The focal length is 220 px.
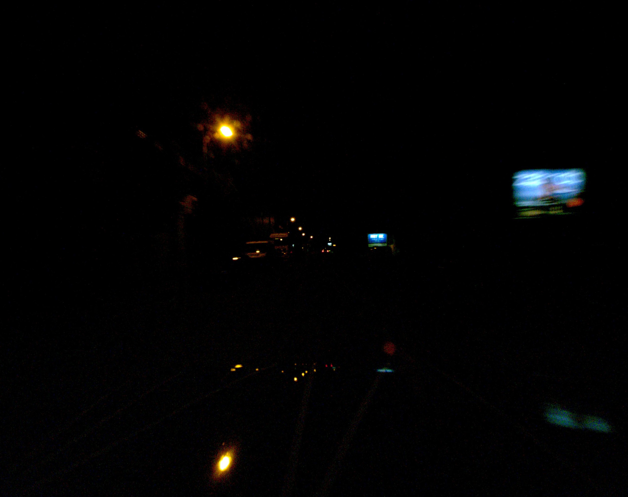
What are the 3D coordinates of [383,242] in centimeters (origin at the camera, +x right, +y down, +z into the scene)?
(1337, -170, 4340)

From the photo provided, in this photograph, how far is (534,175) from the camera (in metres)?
11.4

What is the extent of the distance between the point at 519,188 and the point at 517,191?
190mm

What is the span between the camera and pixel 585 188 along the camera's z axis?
11.4 meters

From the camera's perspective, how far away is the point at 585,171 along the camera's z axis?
446 inches

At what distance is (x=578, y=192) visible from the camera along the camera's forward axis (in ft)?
37.6

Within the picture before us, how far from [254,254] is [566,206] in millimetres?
17969

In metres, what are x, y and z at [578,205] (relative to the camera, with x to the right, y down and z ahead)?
(13.68, -2.38, 11.46)

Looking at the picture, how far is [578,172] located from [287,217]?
5097cm

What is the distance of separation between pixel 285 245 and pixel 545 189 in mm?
21220

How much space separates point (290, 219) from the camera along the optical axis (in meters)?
57.7

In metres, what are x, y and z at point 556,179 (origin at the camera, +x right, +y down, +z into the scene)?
(12.50, -3.68, 11.41)

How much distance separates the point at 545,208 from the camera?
11.4 meters

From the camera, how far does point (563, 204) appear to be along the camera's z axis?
11419 mm

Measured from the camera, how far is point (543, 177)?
37.4ft

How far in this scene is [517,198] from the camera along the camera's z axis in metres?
11.4
